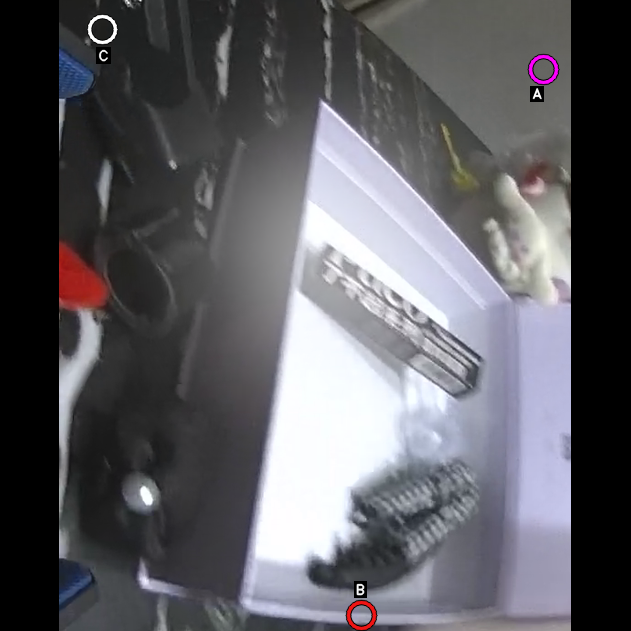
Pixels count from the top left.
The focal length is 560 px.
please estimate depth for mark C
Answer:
0.237 m
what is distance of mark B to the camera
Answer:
0.206 m
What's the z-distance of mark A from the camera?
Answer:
0.729 m
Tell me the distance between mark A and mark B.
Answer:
0.781 m
